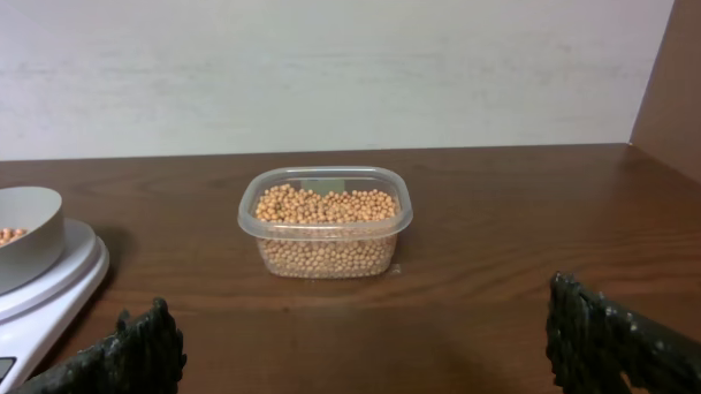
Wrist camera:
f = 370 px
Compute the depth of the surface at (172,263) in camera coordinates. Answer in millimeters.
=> Roughly 390 mm from the viewpoint.
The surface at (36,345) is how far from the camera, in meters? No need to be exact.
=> The surface at (36,345) sits about 0.28 m away.
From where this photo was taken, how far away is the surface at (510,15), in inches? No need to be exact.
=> I'd say 21 in.
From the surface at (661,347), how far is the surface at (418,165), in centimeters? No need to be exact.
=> Approximately 54 cm.
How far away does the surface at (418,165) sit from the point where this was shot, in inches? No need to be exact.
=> About 23 in from the camera.
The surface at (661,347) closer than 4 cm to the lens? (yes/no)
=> No.
